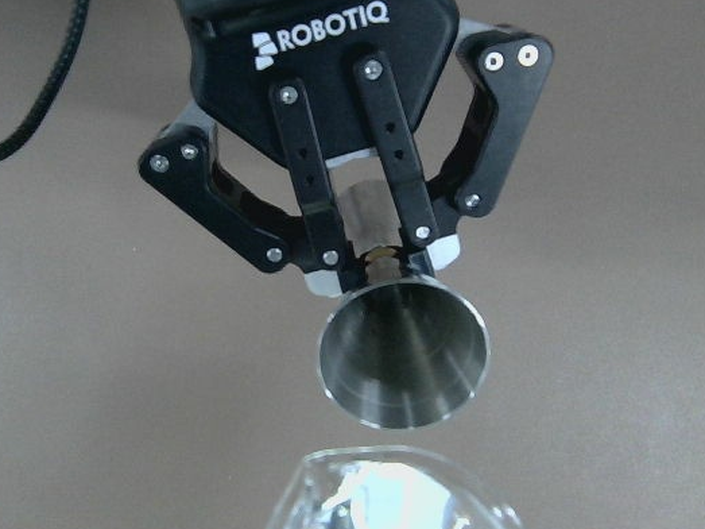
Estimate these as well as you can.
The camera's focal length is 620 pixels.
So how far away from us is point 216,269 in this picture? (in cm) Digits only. 37.6
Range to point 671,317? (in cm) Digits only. 40.0
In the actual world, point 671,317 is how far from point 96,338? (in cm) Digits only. 35.8
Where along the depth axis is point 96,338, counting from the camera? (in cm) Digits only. 37.7
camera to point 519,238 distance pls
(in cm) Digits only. 38.7
